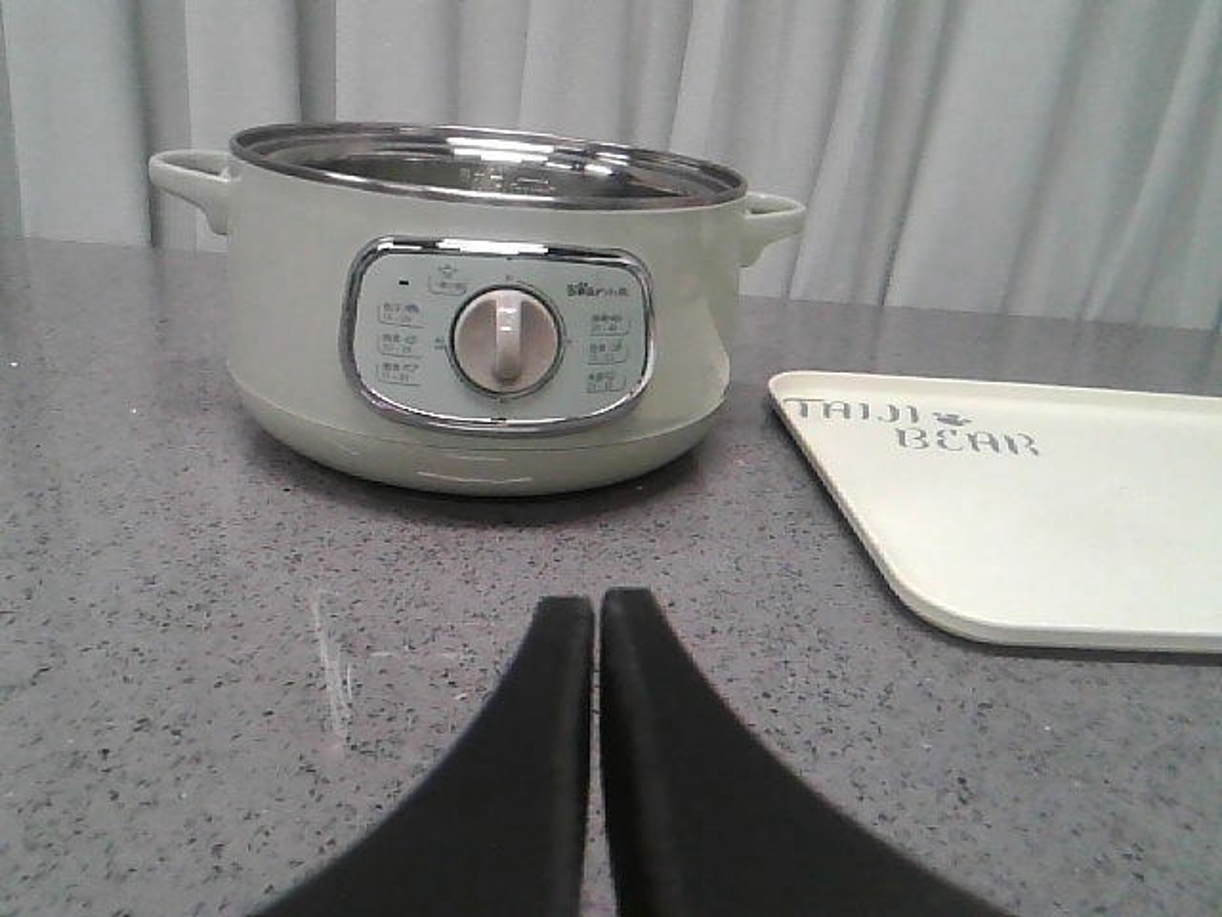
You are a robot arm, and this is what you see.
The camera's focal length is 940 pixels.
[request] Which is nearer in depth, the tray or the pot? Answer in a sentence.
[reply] The pot is closer.
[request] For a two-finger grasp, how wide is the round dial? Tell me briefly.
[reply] Just about 1.5 inches.
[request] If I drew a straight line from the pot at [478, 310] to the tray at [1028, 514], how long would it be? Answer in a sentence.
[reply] I'd say 10.6 inches.
